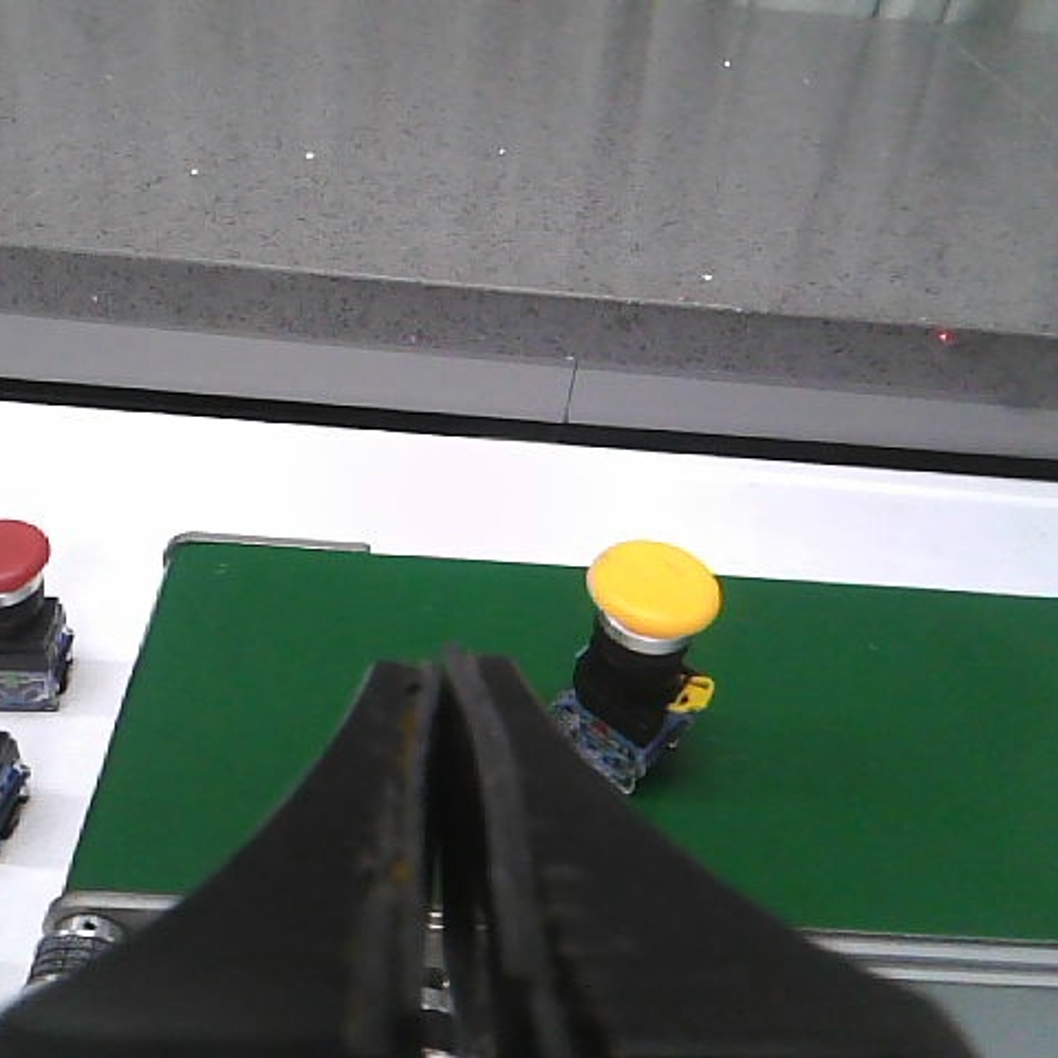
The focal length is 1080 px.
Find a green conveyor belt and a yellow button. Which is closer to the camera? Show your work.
Green conveyor belt: pixel (909, 759), depth: about 36.3 cm
Yellow button: pixel (649, 585), depth: about 31.1 cm
Depths: 31.1 < 36.3
Answer: yellow button
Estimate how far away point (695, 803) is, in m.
0.34
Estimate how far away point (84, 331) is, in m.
0.58
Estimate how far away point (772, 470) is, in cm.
60.7
